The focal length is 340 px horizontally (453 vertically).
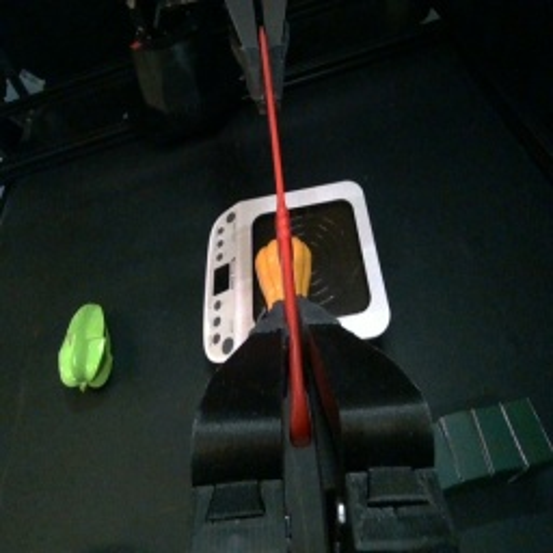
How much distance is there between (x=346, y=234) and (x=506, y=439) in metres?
0.190

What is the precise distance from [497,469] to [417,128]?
34.7 cm

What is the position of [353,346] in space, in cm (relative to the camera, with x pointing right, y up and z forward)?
(2.3, -1.5, 9.9)

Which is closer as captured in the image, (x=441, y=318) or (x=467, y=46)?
(x=441, y=318)

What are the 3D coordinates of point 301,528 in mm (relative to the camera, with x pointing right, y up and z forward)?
(21, -147, 262)

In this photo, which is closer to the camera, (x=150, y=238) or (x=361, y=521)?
(x=361, y=521)

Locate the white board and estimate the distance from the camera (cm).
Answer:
(346,240), 35.1 cm

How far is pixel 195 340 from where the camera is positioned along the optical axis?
0.369 metres

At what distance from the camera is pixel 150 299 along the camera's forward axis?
409mm

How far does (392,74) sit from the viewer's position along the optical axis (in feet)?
1.780

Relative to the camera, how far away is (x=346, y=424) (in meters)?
0.073

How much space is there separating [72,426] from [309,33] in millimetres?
645

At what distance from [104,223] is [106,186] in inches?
2.84

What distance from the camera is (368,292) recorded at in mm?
317

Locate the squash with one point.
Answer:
[271,266]

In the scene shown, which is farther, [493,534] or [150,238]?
[150,238]

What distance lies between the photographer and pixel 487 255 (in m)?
0.348

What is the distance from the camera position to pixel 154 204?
50.0cm

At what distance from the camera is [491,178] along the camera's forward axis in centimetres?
39.7
